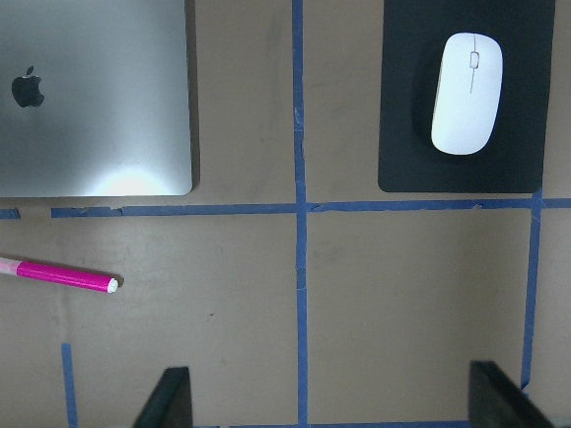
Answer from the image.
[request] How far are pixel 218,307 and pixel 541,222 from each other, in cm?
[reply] 34.3 cm
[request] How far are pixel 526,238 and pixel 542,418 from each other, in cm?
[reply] 39.4 cm
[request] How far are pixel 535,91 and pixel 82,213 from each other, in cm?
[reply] 46.3 cm
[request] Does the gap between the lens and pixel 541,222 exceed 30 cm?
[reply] Yes
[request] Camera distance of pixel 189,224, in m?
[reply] 0.461 m
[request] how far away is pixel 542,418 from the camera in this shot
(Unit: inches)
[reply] 4.4 in
